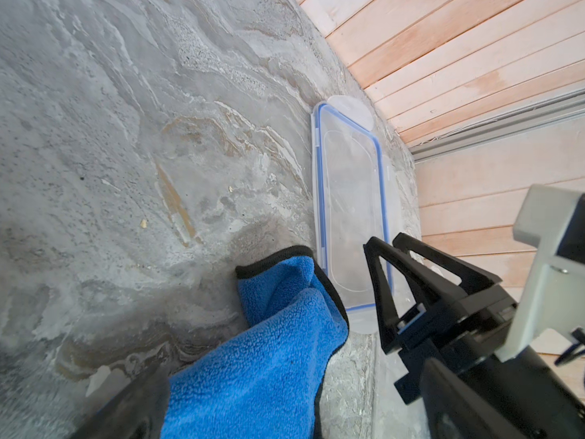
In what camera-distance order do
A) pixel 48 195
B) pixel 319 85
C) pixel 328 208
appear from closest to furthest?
pixel 48 195
pixel 328 208
pixel 319 85

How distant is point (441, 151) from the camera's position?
2.188 ft

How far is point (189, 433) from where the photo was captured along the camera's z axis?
0.119 metres

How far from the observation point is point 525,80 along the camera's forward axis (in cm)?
50.1

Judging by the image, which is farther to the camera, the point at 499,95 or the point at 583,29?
the point at 499,95

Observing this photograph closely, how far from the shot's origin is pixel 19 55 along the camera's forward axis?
0.128m

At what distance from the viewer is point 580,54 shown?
0.447 meters

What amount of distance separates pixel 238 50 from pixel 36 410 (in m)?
0.257

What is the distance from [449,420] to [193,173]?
18.1cm

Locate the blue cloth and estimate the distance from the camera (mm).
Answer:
(258, 370), 143 mm

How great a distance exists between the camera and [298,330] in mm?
165

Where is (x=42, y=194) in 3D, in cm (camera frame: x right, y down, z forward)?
(-11.6, -1.1, 12.6)

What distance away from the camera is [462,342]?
14.3 centimetres

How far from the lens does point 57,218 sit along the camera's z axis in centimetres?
12.9

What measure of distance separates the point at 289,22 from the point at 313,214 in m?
0.209

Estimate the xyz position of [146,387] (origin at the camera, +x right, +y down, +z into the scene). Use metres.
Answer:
(-0.043, 0.047, 0.080)

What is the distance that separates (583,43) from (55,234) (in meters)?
0.710

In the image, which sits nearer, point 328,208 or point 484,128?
point 328,208
